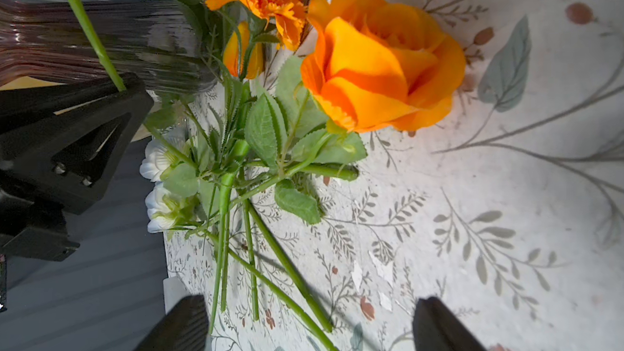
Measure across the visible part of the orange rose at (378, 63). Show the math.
Actual size ~ 6.3 cm
Edges: (310, 55), (464, 74)
Size in pixels = sqrt((464 - 310)**2 + (74 - 55)**2) = 155 px
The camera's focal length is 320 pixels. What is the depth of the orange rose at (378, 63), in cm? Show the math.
Distance = focal length * actual size / size in pixels = 320 * 6.3 / 155 = 13.0 cm
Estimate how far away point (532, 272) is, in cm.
12.4
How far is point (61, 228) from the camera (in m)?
0.194
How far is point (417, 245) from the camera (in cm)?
16.6
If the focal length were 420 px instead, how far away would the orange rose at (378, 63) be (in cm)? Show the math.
Distance = focal length * actual size / size in pixels = 420 * 6.3 / 155 = 17.1 cm
